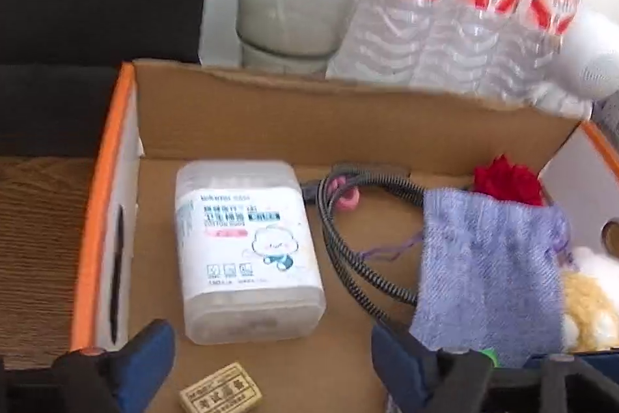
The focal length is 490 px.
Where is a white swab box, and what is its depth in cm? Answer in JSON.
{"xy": [245, 252], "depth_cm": 21.8}
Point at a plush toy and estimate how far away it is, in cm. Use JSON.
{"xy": [596, 294], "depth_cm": 21.5}
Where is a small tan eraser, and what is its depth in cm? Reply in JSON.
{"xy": [222, 398], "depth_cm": 20.1}
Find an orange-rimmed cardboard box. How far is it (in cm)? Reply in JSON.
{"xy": [111, 138], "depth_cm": 21.0}
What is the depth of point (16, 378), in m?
0.085
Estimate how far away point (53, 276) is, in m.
0.238
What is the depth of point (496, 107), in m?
0.303
